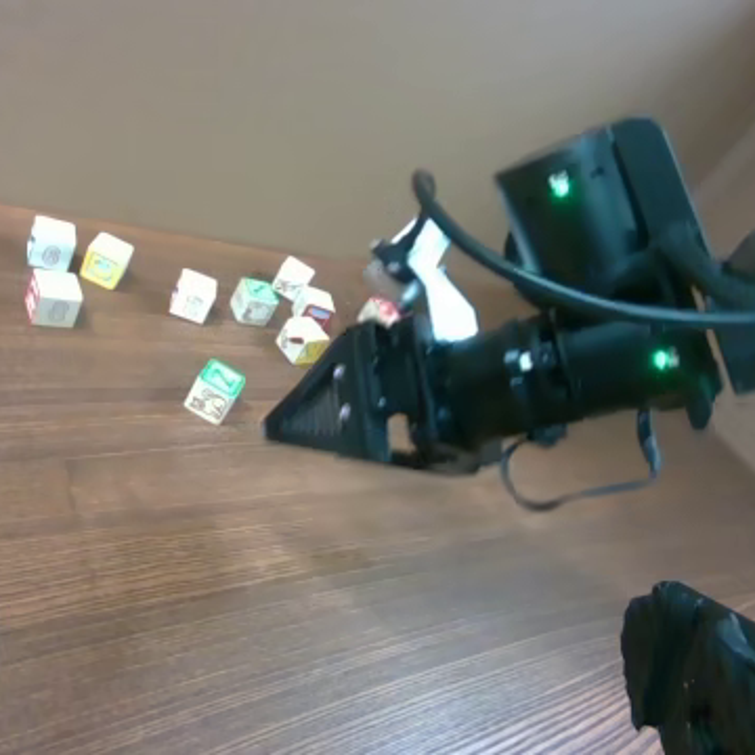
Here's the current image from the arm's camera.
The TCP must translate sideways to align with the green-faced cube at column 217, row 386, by 0.069 meters to the left.
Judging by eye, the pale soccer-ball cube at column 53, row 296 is 0.474 meters from the camera.
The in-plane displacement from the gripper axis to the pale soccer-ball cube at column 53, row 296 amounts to 0.182 meters to the left and 0.084 meters down.
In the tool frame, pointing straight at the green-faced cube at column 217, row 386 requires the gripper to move down.
